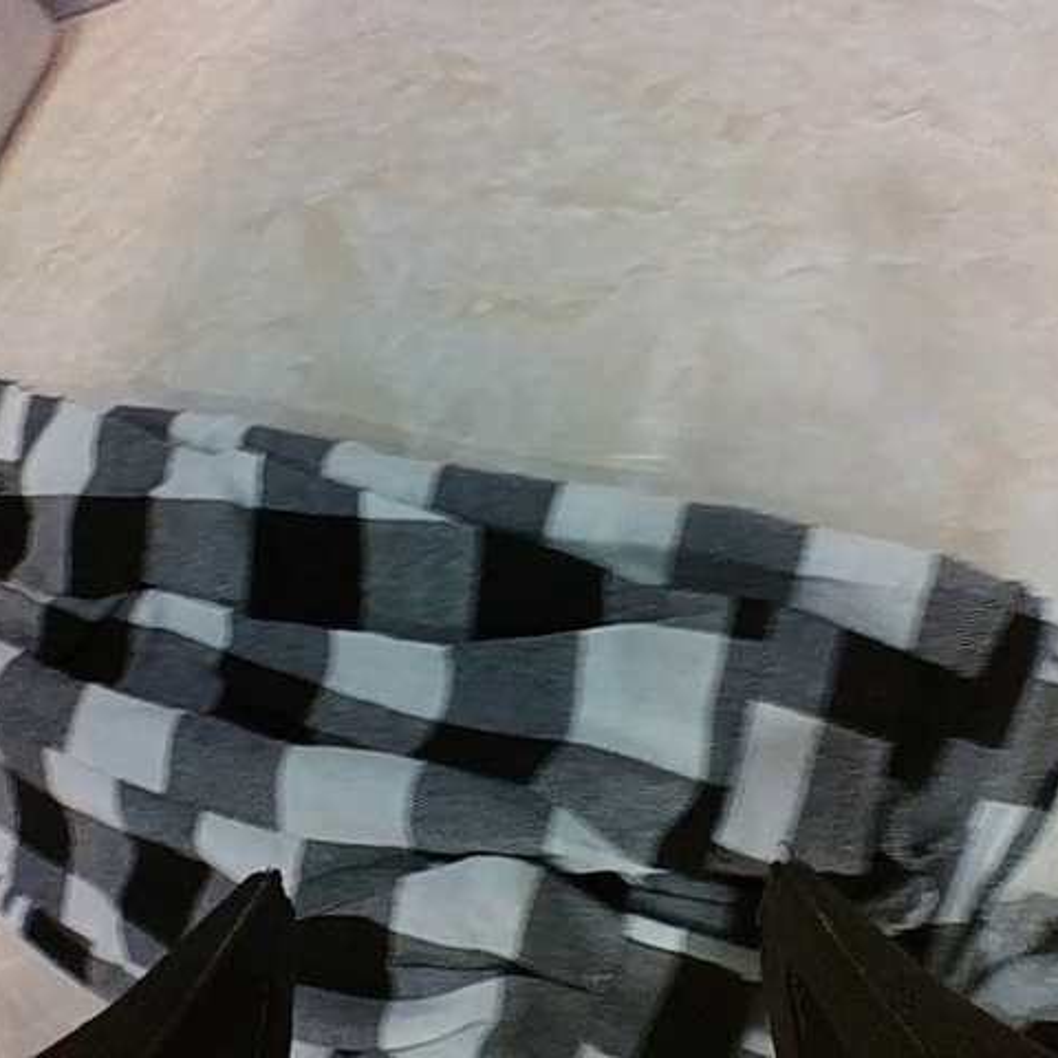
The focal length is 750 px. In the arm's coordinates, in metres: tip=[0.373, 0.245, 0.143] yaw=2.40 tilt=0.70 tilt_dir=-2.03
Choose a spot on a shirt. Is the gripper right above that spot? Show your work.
Shirt: pixel (472, 664)
Going straight down, the gripper lands at: (615, 809)
Offset right in the picture: about -0.043 m
Offset up in the picture: about 0.041 m
Picture right, in the arm's axes = (cos(yaw), sin(yaw)) = (cos(2.40), sin(2.40)) = (-0.737, 0.675)
Picture up, in the arm's axes = (-sin(yaw), cos(yaw)) = (-0.675, -0.737)
Move = offset right * picture right + offset up * picture up = -0.043 * (-0.737, 0.675) + 0.041 * (-0.675, -0.737) = (0.004, -0.059) m
New position = tip + move = (0.373, 0.245) + (0.004, -0.059) = (0.377, 0.186) m
Distance to move = sqrt(0.004^2 + (-0.059)^2) = 0.059 m
Lined up (within 0.02 m)? 0.059 >= 0.02, so no
